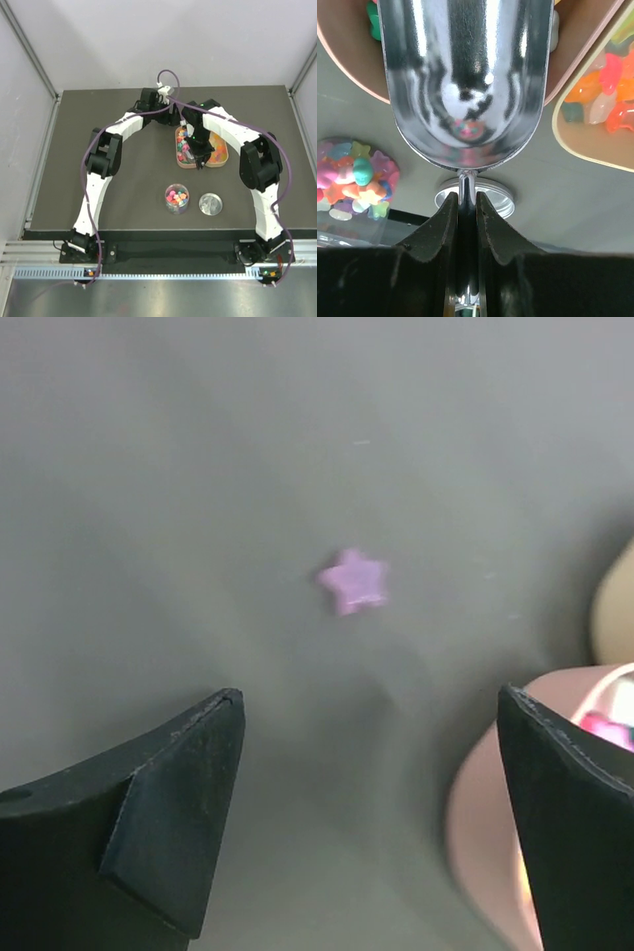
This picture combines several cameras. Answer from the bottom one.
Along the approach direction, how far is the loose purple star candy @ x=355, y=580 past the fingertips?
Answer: 0.042 meters
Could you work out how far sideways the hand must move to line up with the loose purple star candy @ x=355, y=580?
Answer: 0.005 meters to the left
